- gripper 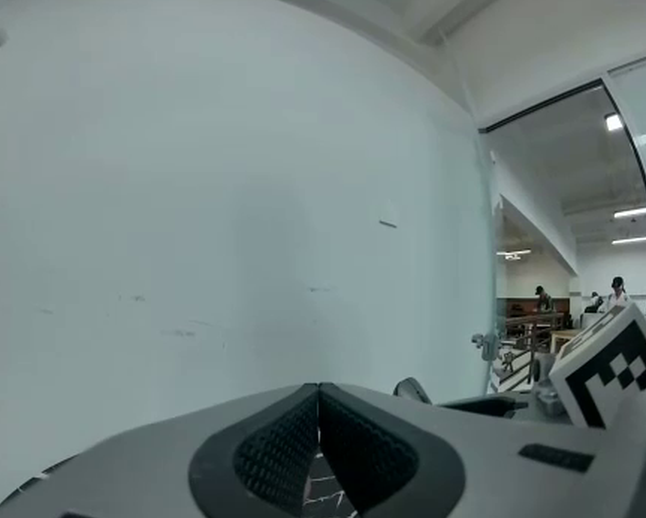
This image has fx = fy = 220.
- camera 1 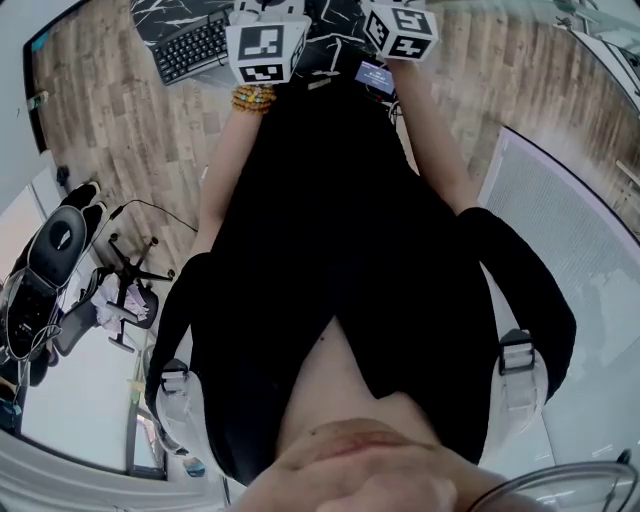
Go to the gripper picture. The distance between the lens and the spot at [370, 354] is 76 centimetres.
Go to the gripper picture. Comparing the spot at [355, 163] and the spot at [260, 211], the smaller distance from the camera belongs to the spot at [260, 211].
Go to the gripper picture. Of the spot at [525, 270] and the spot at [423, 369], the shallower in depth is the spot at [423, 369].
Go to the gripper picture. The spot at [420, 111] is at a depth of 108 centimetres.
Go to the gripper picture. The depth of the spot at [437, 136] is 112 centimetres.
